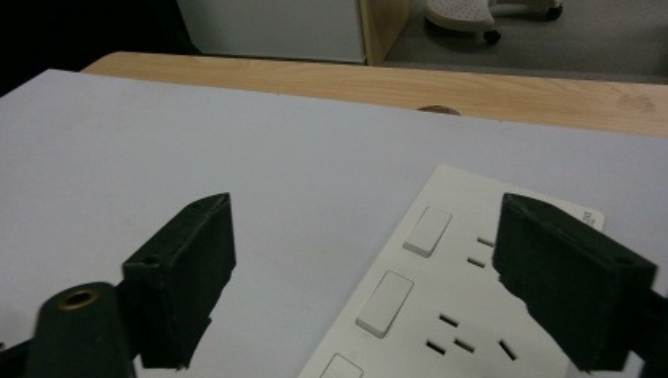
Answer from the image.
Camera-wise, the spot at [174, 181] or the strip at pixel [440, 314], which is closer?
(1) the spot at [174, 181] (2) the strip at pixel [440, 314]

2

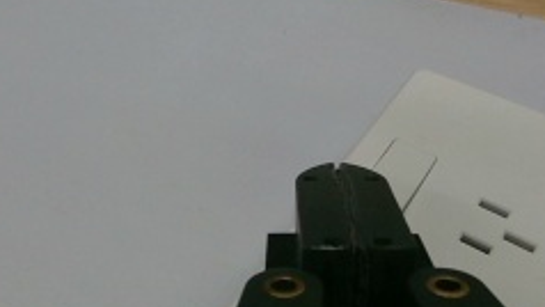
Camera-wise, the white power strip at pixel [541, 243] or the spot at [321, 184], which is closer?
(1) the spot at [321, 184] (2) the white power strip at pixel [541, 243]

1

